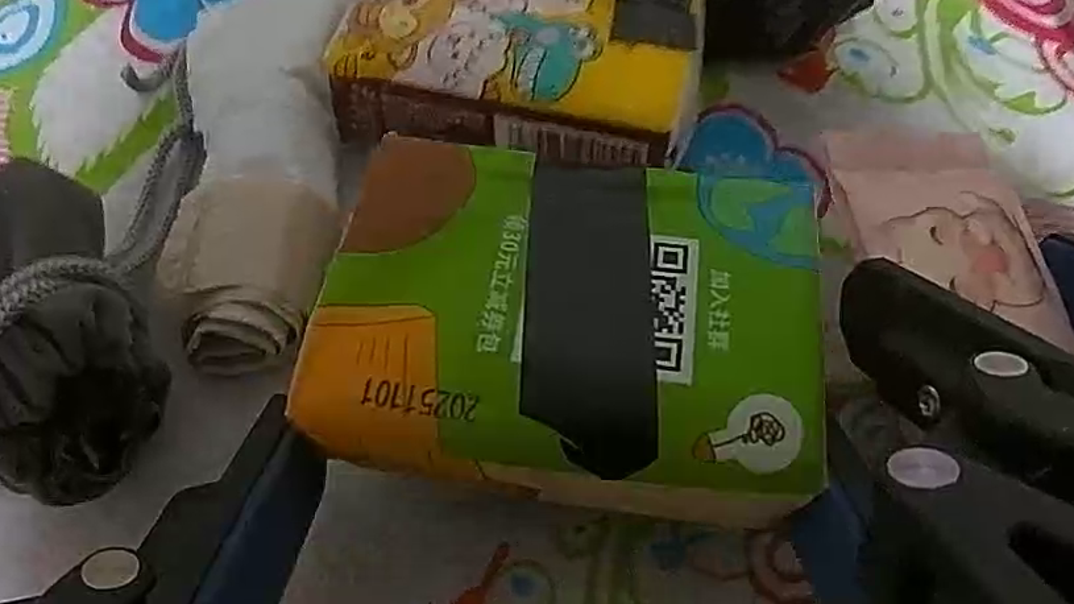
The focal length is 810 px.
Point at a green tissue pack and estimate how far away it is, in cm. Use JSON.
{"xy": [564, 319], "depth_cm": 10.7}
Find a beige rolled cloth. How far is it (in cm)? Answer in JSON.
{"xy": [261, 176], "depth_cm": 14.8}
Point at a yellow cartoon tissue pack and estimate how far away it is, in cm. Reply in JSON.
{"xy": [510, 54], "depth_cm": 15.7}
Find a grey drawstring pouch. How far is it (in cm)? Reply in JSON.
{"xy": [12, 346], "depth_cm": 10.2}
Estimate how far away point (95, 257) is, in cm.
12.7
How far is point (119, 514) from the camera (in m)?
0.123
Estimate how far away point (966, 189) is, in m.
0.143
